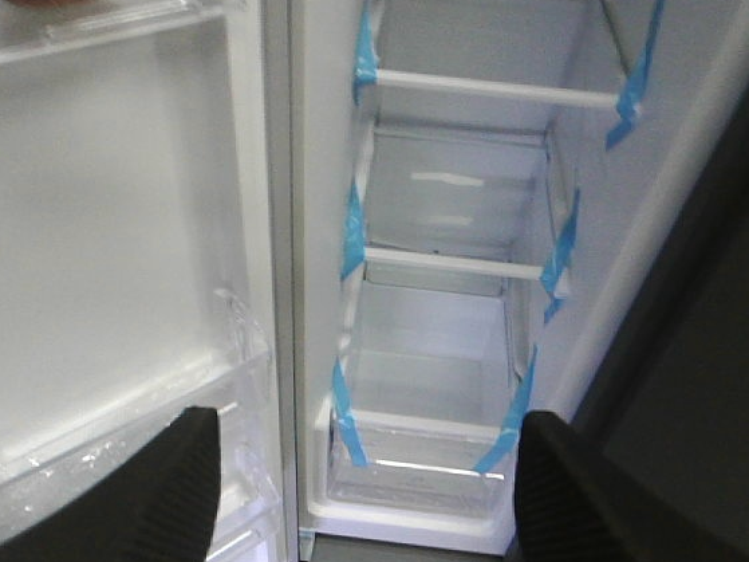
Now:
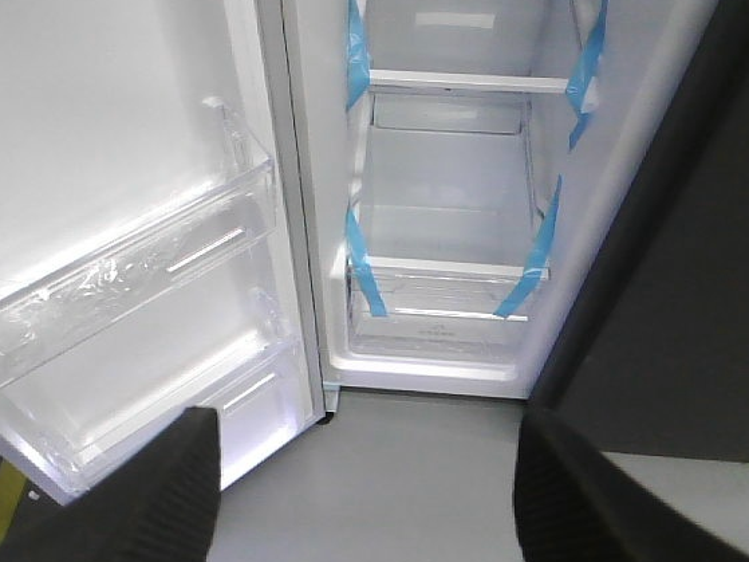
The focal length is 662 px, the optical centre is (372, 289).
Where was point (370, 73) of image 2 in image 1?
[365, 250]
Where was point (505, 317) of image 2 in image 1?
[483, 474]
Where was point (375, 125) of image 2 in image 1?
[367, 280]
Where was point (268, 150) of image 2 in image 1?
[268, 337]
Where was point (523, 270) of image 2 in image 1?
[500, 431]
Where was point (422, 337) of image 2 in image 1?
[401, 489]
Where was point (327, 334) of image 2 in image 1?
[306, 480]
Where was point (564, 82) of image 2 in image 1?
[539, 270]
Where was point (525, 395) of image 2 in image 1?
[502, 551]
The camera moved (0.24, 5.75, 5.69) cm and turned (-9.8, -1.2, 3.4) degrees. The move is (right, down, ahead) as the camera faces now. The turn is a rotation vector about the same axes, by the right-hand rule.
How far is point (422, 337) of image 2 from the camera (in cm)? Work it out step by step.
Match in image 1: (401, 489)
Lens distortion: small
Without the rotation = (401, 489) rotated by (9.8, 1.2, -3.4) degrees = (422, 368)
Disparity in y = 368 - 337 = 31 px
Pixels from centre = 368 - 289 = 79 px
Depth = (focal length * move down - pixels from centre * move ahead) / disparity = (662 * 5.75 - 79 * 5.69) / 31 = (3806.5 - 449.51) / 31 = 3356.99 / 31 = 108.3 cm
